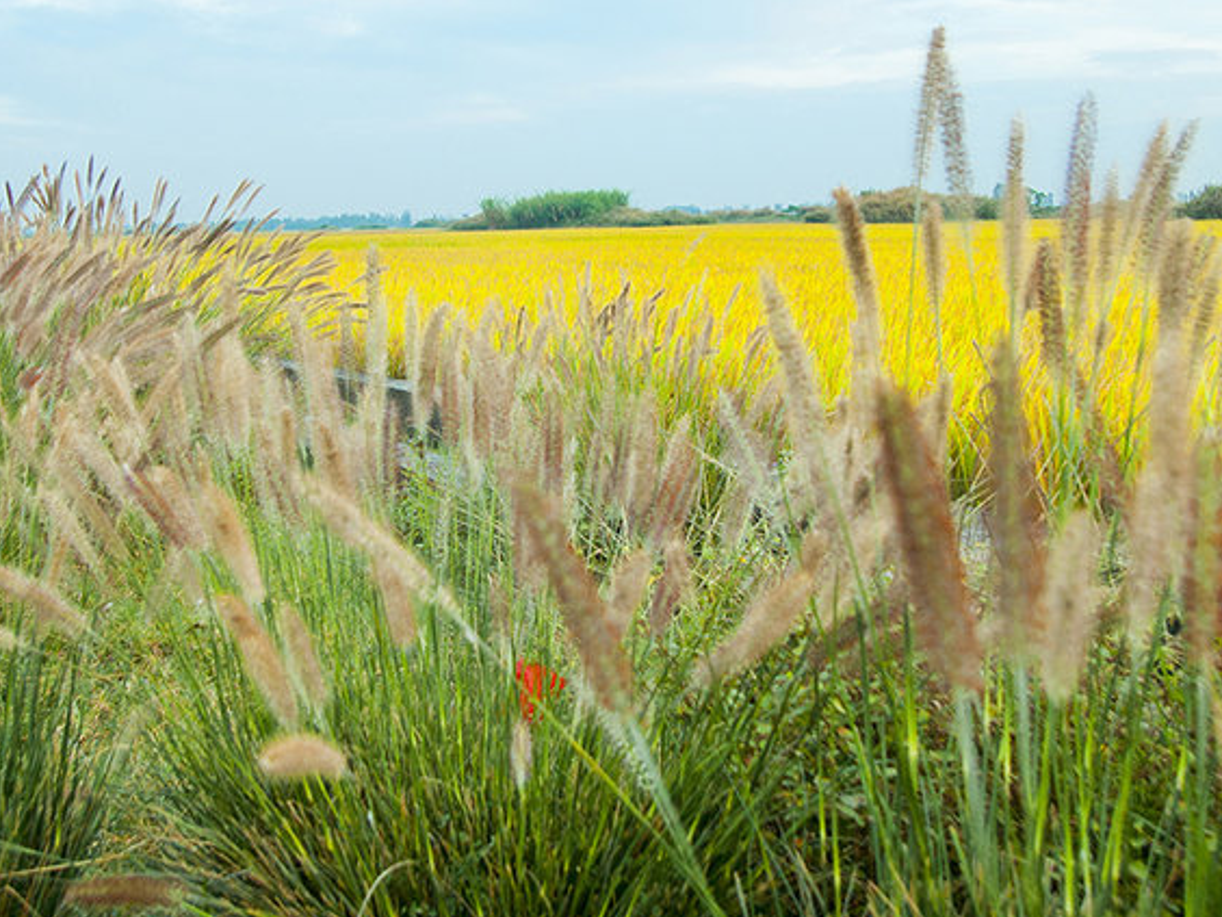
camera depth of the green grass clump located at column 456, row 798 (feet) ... 4.5
